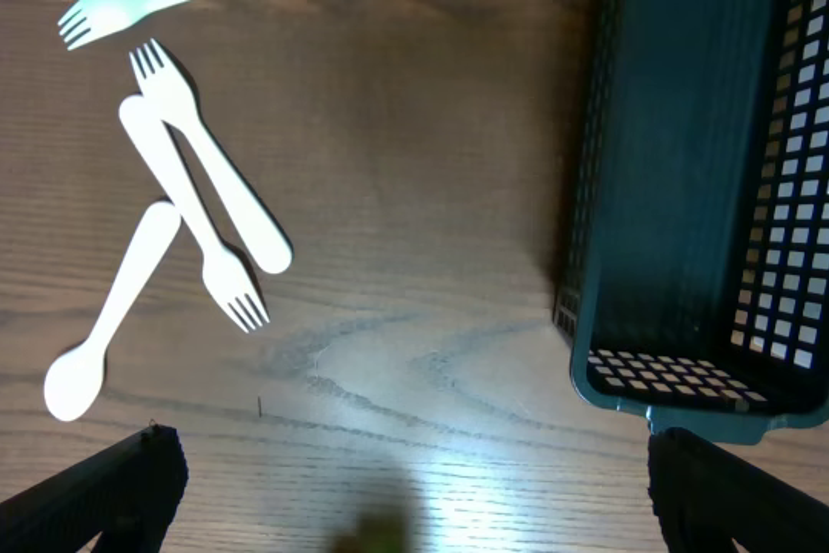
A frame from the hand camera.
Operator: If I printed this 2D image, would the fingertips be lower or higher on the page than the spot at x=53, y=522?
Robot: higher
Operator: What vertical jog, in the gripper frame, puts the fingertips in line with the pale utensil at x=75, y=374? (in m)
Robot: down 0.126 m
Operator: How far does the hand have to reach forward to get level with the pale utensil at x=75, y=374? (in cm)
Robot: ~19.0 cm
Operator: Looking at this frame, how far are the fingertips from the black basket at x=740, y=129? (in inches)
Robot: ~12.4 in
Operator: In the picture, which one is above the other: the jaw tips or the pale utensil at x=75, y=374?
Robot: the pale utensil at x=75, y=374
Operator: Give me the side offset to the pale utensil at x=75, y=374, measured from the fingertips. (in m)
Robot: left 0.217 m
